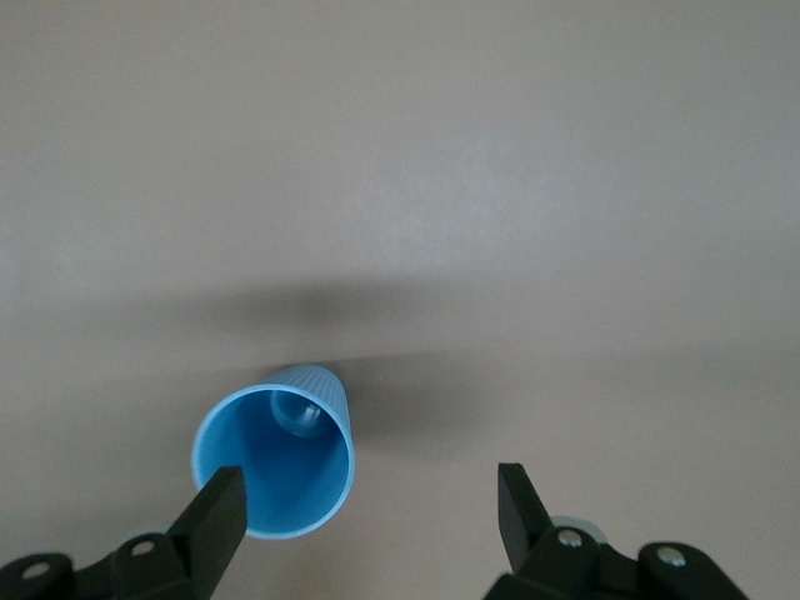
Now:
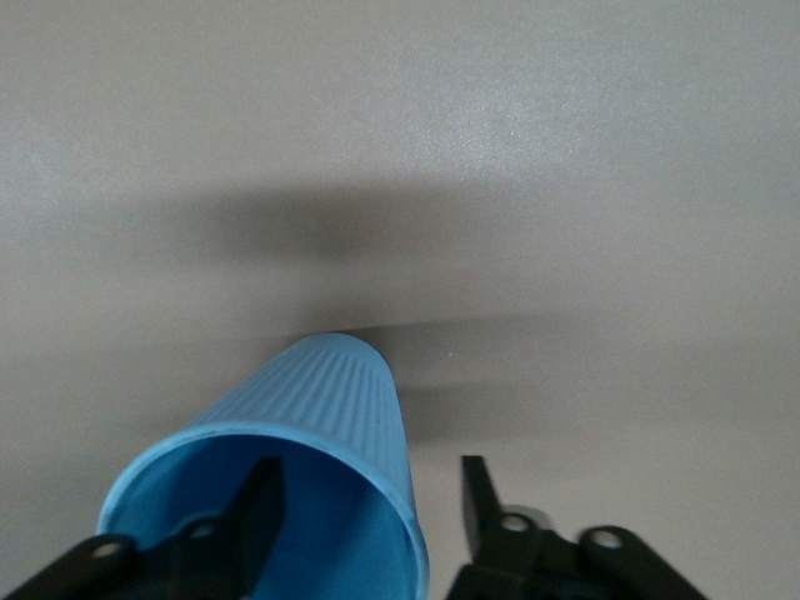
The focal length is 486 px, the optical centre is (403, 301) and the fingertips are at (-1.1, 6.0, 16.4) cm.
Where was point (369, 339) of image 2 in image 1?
[330, 367]
